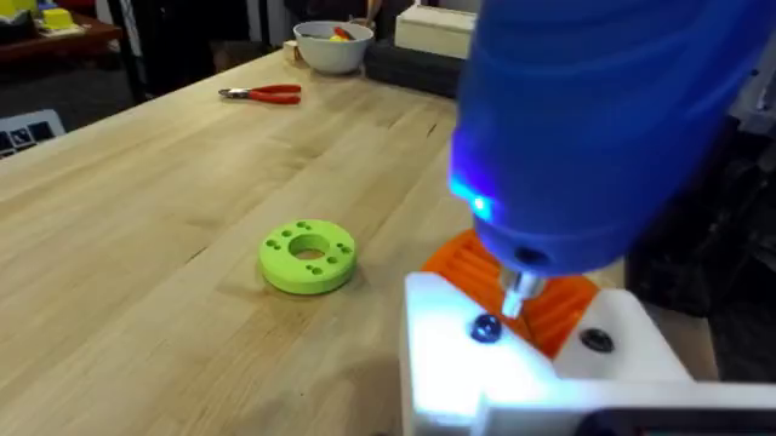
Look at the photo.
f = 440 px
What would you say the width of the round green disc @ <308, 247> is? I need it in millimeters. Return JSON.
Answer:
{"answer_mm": 84}
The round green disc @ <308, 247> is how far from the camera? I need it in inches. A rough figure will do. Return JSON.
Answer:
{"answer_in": 17}
